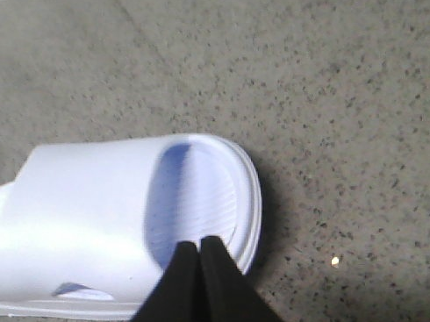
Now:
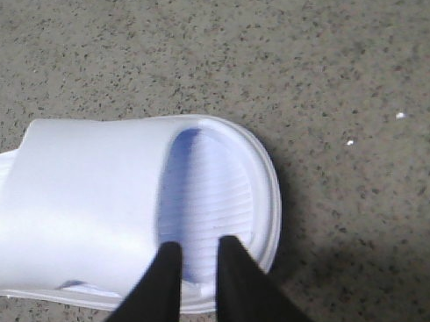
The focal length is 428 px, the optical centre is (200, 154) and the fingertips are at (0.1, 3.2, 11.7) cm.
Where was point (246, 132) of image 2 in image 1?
[231, 144]
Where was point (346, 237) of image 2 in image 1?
[326, 231]
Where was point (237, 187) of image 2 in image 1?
[223, 191]
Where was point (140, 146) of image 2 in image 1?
[134, 161]
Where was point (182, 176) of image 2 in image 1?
[175, 189]
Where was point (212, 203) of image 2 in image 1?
[200, 209]
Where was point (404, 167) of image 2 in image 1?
[378, 164]
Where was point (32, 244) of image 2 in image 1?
[31, 252]
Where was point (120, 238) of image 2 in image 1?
[112, 241]
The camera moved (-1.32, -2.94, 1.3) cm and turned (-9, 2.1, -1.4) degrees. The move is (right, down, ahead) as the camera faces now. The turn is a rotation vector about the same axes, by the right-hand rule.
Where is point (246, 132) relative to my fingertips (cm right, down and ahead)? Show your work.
Same point in image 1: (231, 144)
Lens distortion: small
With the camera's turn undone = (231, 144) rotated by (9, -2.1, 1.4) degrees = (217, 77)
Disparity in y = 77 - 132 = -55 px
Pixels from centre = 77 - 154 = -77 px
Depth = (focal length * move down - pixels from centre * move ahead) / disparity = (428 * (-2.94) - (-77) * 1.3) / (-55) = (-1258.32 - (-100.1)) / (-55) = -1158.22 / (-55) = 21.1 cm
Right of the camera = (x - centre x) * depth / focal length = (246 - 200) * 21.1 / 428 = 2.3 cm
Down from the camera = (y - centre y) * depth / focal length = (132 - 154) * 21.1 / 428 = -1.1 cm
Offset = (right, down, depth) - fingertips = (2.3, -1.1, 21.1) - (0.1, 3.2, 11.7) = (2.2, -4.3, 9.4) cm
Is that point where the fingertips would close? no
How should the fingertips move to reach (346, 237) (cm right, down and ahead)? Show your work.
Same point in image 1: (326, 231)
Lens distortion: small
With the camera's turn undone = (326, 231) rotated by (9, -2.1, 1.4) degrees = (306, 165)
Disparity in y = 165 - 237 = -72 px
Pixels from centre = 165 - 154 = 11 px
Depth = (focal length * move down - pixels from centre * move ahead) / disparity = (428 * (-2.94) - 11 * 1.3) / (-72) = (-1258.32 - 14.3) / (-72) = -1272.62 / (-72) = 17.7 cm
Right of the camera = (x - centre x) * depth / focal length = (346 - 200) * 17.7 / 428 = 6.0 cm
Down from the camera = (y - centre y) * depth / focal length = (237 - 154) * 17.7 / 428 = 3.4 cm
Offset = (right, down, depth) - fingertips = (6.0, 3.4, 17.7) - (0.1, 3.2, 11.7) = (5.9, 0.2, 6.0) cm
Is that point where the fingertips would close? no
